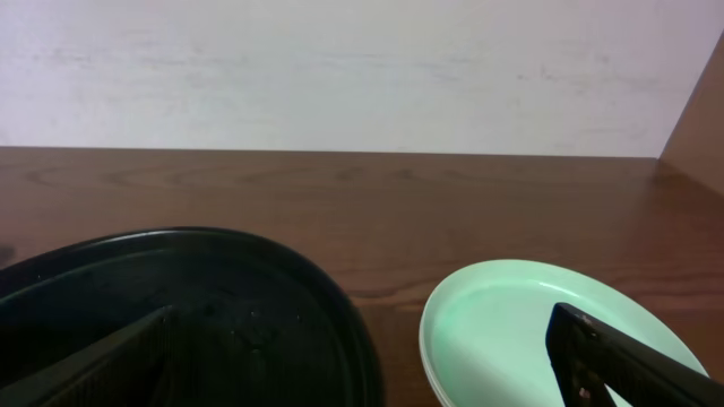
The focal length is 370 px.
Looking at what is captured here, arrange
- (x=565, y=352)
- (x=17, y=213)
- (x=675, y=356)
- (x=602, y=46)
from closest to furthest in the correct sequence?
1. (x=565, y=352)
2. (x=675, y=356)
3. (x=17, y=213)
4. (x=602, y=46)

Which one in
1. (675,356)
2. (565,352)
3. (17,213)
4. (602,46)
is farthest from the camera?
(602,46)

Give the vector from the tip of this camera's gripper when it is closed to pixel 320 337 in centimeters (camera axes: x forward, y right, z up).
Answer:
(19.3, -3.0, -7.2)

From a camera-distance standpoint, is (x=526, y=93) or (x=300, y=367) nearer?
(x=300, y=367)

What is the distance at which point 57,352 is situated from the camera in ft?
0.881

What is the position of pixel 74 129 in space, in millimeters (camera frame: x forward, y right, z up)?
(580, -454, 116)

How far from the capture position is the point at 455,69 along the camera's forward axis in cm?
55.5

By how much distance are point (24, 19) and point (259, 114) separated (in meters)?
0.333

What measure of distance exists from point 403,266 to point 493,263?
88mm

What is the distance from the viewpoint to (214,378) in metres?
0.256

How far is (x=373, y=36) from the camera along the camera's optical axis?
527 millimetres

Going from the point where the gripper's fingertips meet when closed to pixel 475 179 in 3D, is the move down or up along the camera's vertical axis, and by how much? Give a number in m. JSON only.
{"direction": "up", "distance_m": 0.069}

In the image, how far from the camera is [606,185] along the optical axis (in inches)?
21.48

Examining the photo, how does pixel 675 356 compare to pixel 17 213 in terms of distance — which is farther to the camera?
pixel 17 213

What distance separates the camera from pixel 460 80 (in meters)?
0.564

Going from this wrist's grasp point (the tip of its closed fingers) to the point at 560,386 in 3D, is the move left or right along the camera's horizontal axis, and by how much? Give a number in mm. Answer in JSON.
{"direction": "right", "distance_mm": 50}

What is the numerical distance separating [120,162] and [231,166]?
168 millimetres

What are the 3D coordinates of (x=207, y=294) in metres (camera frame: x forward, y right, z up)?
(0.322, -0.133, -0.082)

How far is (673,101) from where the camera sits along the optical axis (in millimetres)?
592

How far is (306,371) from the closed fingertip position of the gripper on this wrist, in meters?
0.194

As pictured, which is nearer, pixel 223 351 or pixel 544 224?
pixel 223 351

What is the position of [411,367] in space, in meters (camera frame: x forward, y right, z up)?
(0.274, 0.039, -0.124)

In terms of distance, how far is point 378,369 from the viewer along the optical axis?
0.266 m

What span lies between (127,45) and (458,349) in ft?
1.907

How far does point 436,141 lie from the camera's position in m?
0.613

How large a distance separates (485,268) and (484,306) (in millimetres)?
34

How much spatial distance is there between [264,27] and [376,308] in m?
0.417
